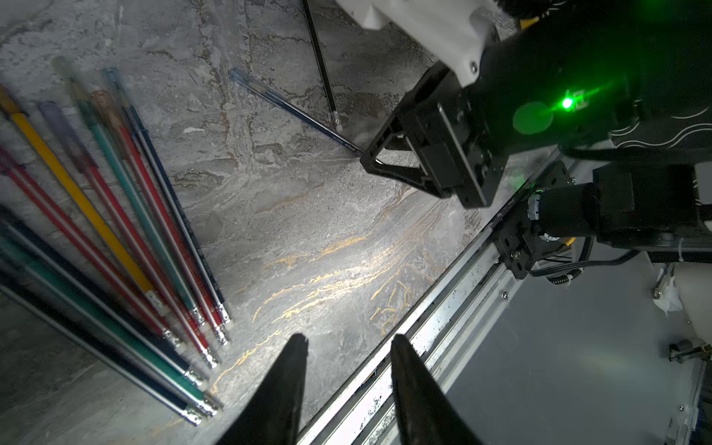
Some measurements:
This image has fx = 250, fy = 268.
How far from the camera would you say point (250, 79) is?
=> 9 in
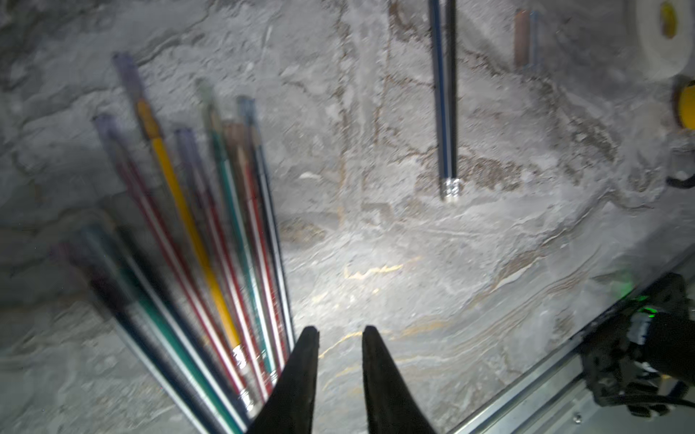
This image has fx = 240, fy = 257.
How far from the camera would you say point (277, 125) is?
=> 7 in
